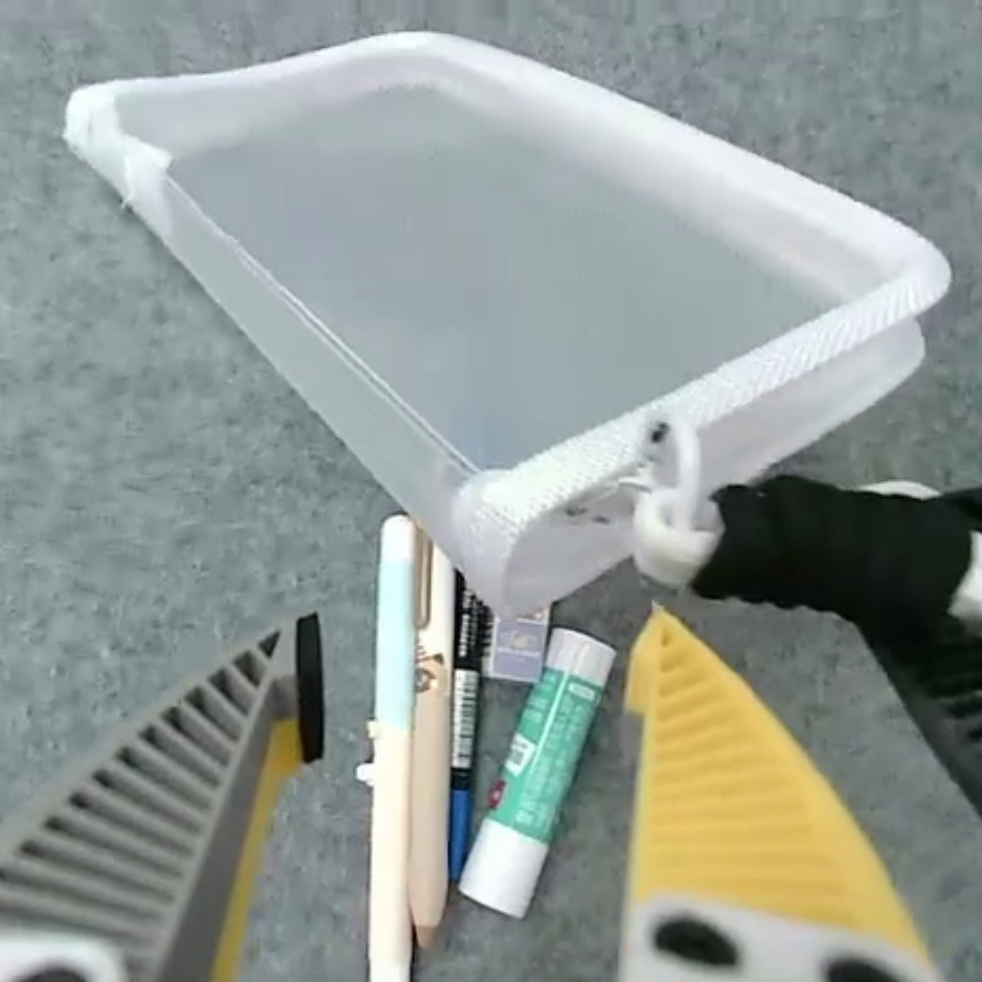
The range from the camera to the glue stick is 27 centimetres.
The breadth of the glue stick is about 2 centimetres.
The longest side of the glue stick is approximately 8 centimetres.
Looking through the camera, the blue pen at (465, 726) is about 28 centimetres away.
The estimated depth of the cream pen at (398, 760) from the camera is 27 centimetres.
